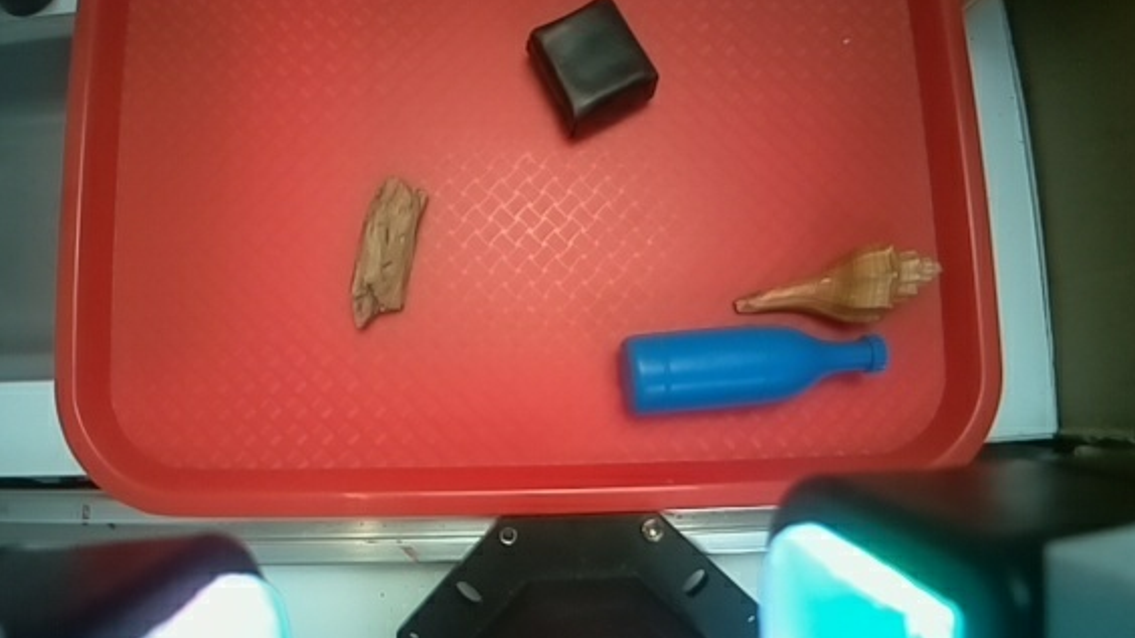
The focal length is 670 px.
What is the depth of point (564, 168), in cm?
29.4
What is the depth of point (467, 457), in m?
0.28
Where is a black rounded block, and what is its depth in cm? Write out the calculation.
Location: (596, 61)
Endpoints: (568, 17), (619, 115)
Span in pixels = √((619 - 568)² + (115 - 17)²) = 110 px
True span ≈ 4.6 cm
Distance = focal length · true span / span in pixels = 670 · 4.6 / 110 = 28.0 cm
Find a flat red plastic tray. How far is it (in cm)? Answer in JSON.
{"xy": [522, 471], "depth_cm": 28.0}
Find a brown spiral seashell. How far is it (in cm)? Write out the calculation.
Location: (846, 282)
Endpoints: (831, 269), (852, 323)
Span in pixels = √((852 - 831)² + (323 - 269)²) = 58 px
True span ≈ 2.5 cm
Distance = focal length · true span / span in pixels = 670 · 2.5 / 58 = 28.9 cm
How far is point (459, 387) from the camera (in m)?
0.28
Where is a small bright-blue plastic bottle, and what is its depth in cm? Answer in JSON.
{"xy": [743, 373], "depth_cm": 26.6}
